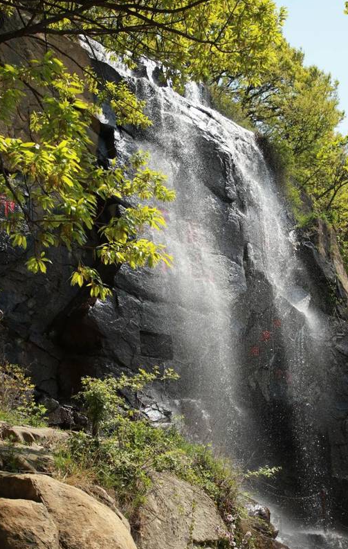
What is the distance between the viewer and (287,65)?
2401 cm

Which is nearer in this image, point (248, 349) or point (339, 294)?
point (248, 349)

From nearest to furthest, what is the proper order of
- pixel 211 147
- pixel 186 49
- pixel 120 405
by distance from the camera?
pixel 186 49
pixel 120 405
pixel 211 147

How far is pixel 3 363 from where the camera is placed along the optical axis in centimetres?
904

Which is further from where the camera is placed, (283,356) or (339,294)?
(339,294)

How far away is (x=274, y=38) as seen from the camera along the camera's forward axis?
22.0ft

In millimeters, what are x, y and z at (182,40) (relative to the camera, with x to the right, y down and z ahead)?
(123, -3142, 7335)

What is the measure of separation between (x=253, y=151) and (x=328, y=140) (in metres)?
6.64

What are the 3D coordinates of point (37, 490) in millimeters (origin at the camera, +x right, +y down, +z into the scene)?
(-843, 1334, 3230)

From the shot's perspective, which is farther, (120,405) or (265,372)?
(265,372)

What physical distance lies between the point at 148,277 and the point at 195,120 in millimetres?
6409

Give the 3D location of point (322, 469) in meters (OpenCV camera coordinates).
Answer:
(3.99, 5.23, 13.94)

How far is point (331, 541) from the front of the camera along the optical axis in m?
12.1

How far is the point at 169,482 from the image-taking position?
5.68 m

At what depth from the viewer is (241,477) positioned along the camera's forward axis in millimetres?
7704

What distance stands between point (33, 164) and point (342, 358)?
43.7 feet

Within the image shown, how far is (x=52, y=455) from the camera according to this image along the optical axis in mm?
4570

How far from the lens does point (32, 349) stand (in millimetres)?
10108

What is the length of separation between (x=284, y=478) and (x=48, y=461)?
10508 millimetres

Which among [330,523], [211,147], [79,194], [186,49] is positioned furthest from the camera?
[211,147]

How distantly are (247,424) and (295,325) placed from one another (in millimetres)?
3567

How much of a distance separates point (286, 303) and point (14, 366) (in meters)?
8.83

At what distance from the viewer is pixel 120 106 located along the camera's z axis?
8.30 meters
